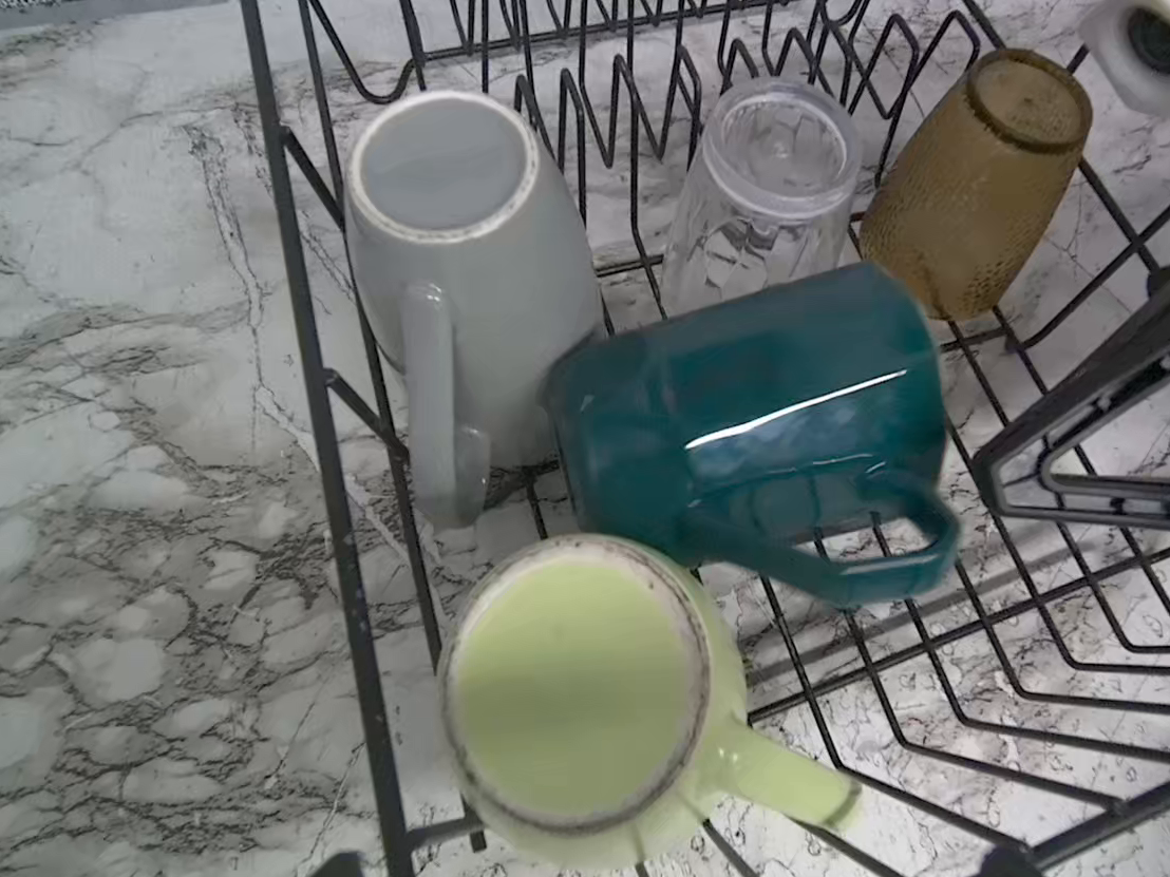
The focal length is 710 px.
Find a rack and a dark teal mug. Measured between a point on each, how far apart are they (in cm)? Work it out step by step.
Rack: at (1117, 699), depth: about 28.6 cm
Dark teal mug: at (752, 422), depth: about 18.4 cm
Difference in the image plane: about 18.7 cm
Depth difference = 28.6 - 18.4 = 10.2 cm
Total distance = sqrt(difference in the image plane^2 + depth difference^2) = sqrt(18.7^2 + 10.2^2) = 21.3 cm
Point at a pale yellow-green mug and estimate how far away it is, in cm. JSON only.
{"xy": [604, 743], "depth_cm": 13.1}
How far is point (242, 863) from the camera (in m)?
0.237
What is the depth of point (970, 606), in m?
0.294
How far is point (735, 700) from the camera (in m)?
0.144
